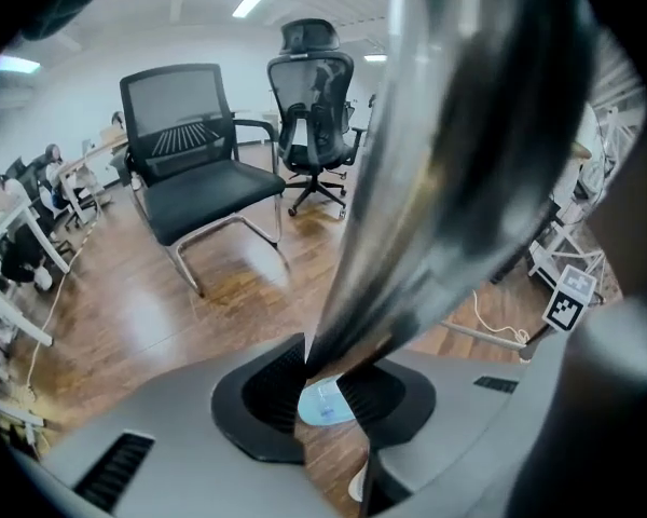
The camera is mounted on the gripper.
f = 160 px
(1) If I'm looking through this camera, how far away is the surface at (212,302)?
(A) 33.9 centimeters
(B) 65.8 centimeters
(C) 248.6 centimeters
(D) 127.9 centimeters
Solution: B
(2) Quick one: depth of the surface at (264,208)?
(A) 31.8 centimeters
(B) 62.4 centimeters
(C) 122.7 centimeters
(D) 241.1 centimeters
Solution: C
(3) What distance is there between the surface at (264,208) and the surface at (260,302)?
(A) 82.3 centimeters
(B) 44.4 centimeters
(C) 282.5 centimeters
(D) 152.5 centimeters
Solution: A
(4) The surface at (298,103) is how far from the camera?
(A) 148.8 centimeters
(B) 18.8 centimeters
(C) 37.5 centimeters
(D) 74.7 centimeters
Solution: D
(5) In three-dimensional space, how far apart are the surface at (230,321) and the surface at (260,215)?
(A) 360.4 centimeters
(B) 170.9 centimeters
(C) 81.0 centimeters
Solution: C
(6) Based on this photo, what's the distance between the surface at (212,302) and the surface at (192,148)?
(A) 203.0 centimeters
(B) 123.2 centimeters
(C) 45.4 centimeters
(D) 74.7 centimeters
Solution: D
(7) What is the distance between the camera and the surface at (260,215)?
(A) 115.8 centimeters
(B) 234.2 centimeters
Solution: A
